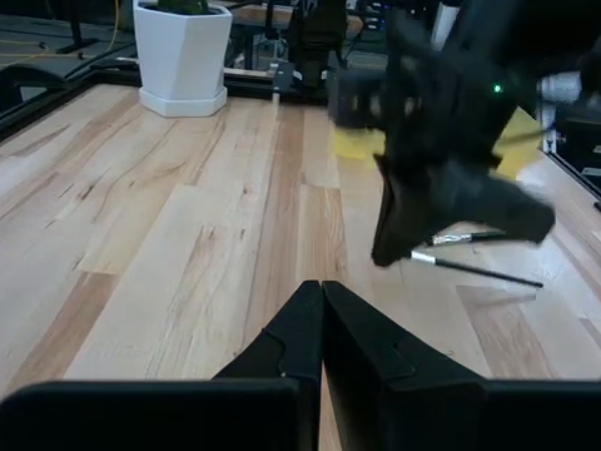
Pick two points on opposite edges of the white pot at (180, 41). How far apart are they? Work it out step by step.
Actual span ≈ 11.9 cm
Edges: (138, 58), (223, 58)
Span in the image = 223 - 138 = 85 px
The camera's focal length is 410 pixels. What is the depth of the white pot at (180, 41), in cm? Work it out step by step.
Depth = focal length × actual span / span in the image = 410 × 11.9 / 85 = 57.4 cm
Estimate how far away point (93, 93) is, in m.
0.651
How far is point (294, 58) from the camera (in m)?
0.684
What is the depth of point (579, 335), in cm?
29.9
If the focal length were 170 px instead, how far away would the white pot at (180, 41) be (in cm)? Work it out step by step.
Depth = focal length × actual span / span in the image = 170 × 11.9 / 85 = 23.8 cm
